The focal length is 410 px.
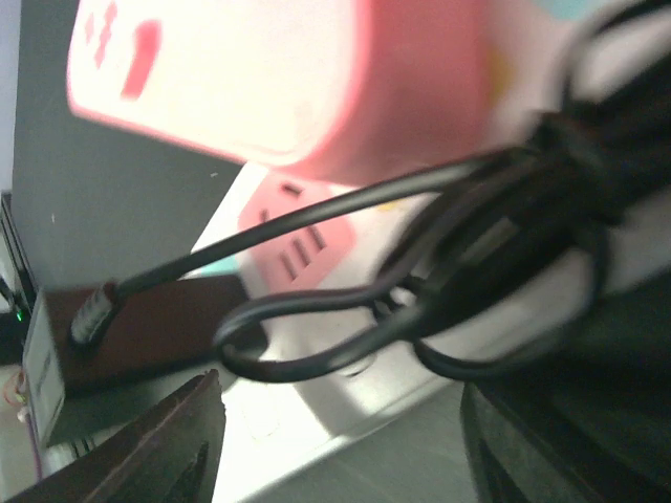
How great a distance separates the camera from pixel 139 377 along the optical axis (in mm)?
110

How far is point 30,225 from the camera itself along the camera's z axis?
49.3cm

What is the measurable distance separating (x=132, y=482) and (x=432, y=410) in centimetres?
7.2

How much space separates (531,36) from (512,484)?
0.295 ft

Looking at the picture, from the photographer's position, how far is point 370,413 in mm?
120

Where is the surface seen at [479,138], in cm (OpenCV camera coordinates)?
(3.3, -2.5, 9.0)

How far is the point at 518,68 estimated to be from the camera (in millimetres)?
88

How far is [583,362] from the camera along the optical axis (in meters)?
0.082

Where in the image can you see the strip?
(362, 342)

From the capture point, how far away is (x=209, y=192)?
7.24 inches

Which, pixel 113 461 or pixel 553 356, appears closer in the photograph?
pixel 113 461

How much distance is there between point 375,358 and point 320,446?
0.139 ft

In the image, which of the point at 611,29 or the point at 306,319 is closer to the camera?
the point at 611,29

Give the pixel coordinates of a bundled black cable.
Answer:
[441, 261]

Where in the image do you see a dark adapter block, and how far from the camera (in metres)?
[116, 334], 0.114 metres

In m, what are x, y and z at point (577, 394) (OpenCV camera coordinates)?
(0.050, 0.029, 0.083)

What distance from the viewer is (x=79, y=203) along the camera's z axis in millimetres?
338

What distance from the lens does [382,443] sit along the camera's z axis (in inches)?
4.65

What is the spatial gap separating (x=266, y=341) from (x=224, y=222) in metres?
0.054

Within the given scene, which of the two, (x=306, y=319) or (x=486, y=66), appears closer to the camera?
(x=486, y=66)
